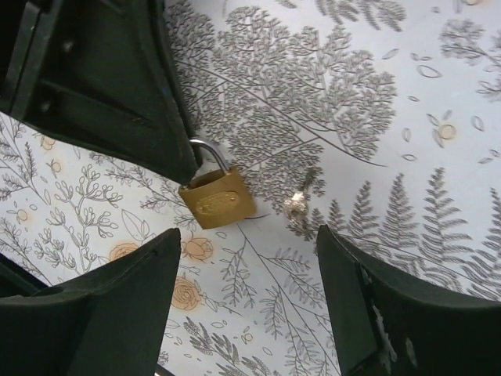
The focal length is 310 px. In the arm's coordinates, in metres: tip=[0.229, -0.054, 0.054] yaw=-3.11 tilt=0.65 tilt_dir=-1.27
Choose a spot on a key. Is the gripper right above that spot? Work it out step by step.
Key: at (300, 201)
Spot straight below the gripper: (262, 205)
Error right in the image ≈ 0.023 m
Error up in the image ≈ 0.003 m
Image right, in the arm's axes = (cos(yaw), sin(yaw)) = (cos(-3.11), sin(-3.11)) = (-1.000, -0.032)
Image up, in the arm's axes = (-sin(yaw), cos(yaw)) = (0.032, -1.000)
Move = error right · image right + error up · image up = 0.023 · (-1.000, -0.032) + 0.003 · (0.032, -1.000) = (-0.023, -0.004) m
Goal = tip + move = (0.229, -0.054) + (-0.023, -0.004) = (0.206, -0.058) m
Distance to move = √((-0.023)² + (-0.004)²) = 0.023 m
Lined up (within 0.02 m)? 0.023 ≥ 0.02, so no
